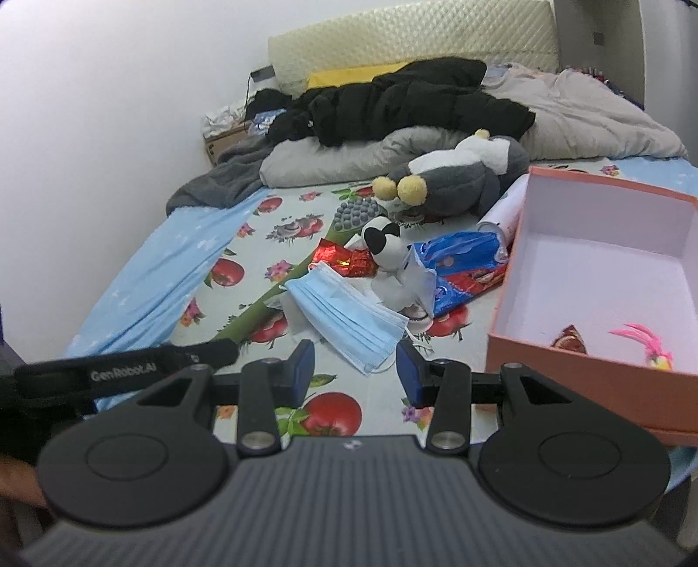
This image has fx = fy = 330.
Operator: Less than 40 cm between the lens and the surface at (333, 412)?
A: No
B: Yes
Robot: B: Yes
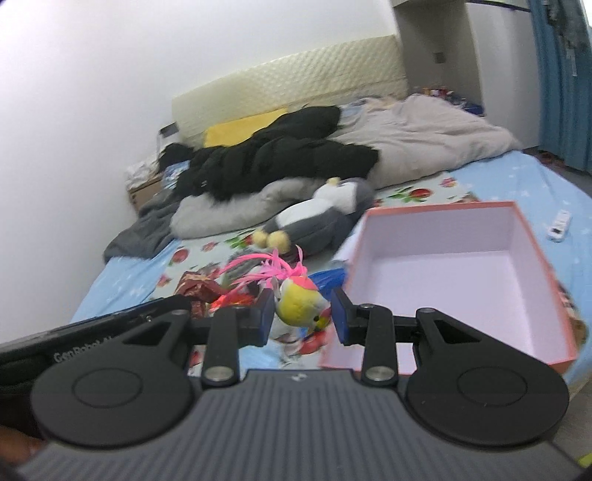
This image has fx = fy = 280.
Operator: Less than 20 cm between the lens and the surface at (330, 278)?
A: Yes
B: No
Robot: B: No
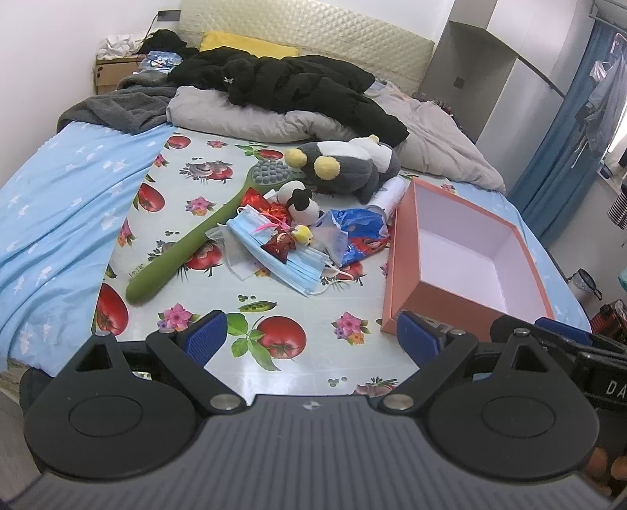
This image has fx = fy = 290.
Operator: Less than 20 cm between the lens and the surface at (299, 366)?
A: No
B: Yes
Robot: A: No
